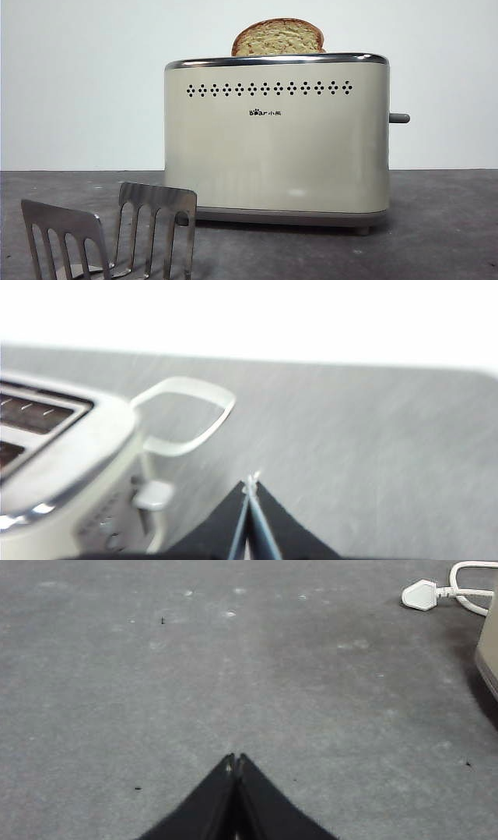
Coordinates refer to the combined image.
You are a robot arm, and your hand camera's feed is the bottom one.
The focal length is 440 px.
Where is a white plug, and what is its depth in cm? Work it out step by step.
Pixel: (422, 593)
Opposite edges: (403, 590), (436, 598)
Size in pixels = sqrt((436 - 403)^2 + (598 - 590)^2) = 34 px
True size: about 3.7 cm
Depth = focal length * true size / size in pixels = 440 * 3.7 / 34 = 47.9 cm
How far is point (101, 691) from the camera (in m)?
0.37
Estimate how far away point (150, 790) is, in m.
0.28
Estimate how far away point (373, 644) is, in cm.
43.7
